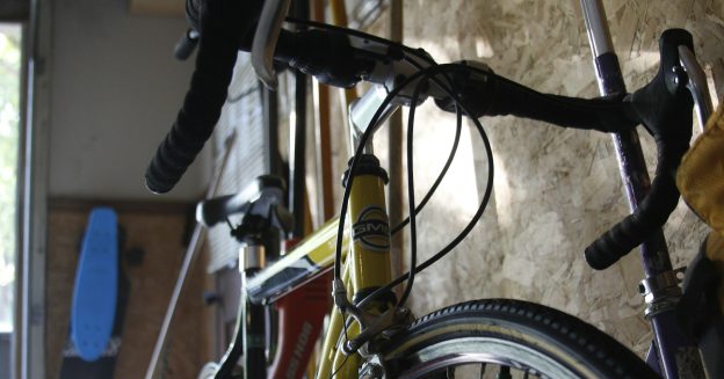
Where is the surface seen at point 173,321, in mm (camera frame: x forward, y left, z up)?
(2129, 545, -382)

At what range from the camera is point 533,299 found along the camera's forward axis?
51.1 inches

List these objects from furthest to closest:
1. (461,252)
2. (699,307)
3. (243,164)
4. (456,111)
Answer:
(243,164) → (461,252) → (456,111) → (699,307)

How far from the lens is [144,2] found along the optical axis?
307 cm

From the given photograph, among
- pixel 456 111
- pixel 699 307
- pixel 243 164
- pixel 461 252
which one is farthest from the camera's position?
pixel 243 164

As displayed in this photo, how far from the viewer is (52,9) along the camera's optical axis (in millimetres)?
3004

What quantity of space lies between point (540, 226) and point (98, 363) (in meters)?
1.98

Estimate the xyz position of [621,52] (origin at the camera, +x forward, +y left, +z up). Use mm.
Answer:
(1144, -403, 213)

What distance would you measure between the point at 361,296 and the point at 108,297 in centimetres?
222

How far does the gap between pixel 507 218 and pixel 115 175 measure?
2.08 metres

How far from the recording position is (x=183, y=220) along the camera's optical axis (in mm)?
3090

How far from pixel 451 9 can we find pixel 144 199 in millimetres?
1839

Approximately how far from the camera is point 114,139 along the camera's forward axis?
3.05m

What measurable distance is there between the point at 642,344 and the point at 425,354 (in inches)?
22.5

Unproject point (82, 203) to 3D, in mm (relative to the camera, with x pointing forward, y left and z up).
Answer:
(2934, 1111, -55)

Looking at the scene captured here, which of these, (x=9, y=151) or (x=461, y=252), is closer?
(x=461, y=252)

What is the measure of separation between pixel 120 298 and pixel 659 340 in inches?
96.7

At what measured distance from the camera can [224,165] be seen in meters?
2.67

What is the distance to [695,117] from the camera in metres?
1.00

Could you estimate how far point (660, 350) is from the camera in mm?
647

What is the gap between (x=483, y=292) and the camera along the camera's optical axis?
4.65 feet

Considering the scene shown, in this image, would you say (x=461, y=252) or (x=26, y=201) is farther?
(x=26, y=201)

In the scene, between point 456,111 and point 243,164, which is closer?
point 456,111
